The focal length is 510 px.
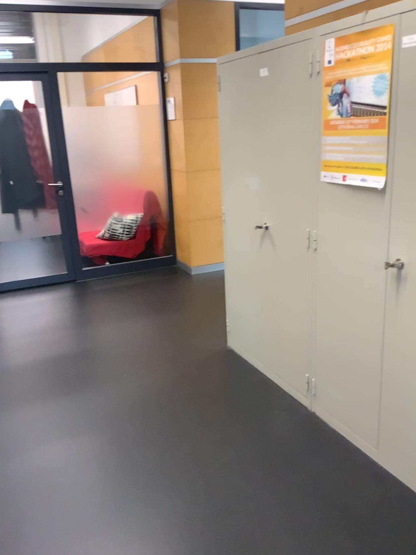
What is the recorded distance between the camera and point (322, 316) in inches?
100

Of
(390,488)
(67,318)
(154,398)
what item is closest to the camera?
(390,488)

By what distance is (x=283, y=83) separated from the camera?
2.52 metres

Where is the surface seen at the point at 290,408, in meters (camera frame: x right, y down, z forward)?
(0.46, 0.72, 2.82)

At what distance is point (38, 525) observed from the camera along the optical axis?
205 centimetres

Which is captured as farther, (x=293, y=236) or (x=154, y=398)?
(x=154, y=398)

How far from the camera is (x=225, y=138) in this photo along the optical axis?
3.08 meters

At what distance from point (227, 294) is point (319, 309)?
38.4 inches

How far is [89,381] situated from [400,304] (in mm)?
1988

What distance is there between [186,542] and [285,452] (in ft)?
2.30

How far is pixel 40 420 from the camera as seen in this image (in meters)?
2.79

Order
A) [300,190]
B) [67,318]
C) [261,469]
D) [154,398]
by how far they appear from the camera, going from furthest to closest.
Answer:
[67,318], [154,398], [300,190], [261,469]

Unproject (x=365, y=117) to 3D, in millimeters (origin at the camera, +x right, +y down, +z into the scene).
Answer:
(631, -640, 2048)

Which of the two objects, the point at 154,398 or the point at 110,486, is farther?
the point at 154,398

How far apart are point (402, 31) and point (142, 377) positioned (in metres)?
2.35

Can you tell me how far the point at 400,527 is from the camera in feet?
6.43

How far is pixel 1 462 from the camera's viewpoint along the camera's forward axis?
2.45m

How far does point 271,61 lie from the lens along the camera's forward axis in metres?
2.57

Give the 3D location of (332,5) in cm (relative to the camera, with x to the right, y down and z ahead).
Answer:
(69, -151, 285)

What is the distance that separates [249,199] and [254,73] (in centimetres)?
69

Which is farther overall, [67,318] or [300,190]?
[67,318]

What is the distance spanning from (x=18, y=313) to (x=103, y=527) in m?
2.87

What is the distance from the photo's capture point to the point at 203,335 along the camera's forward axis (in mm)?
3852
